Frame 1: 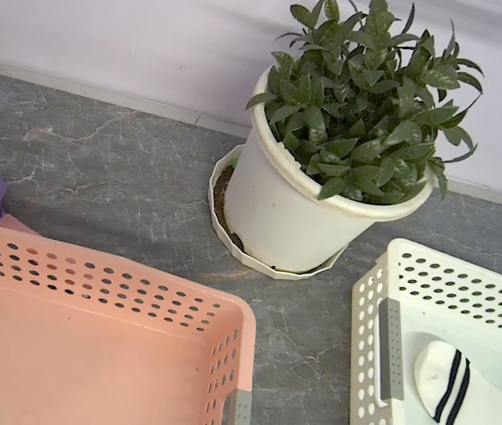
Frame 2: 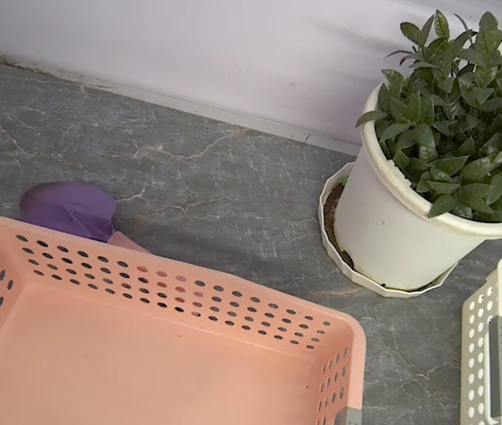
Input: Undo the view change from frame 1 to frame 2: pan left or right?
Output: right
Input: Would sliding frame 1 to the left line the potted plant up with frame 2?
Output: no
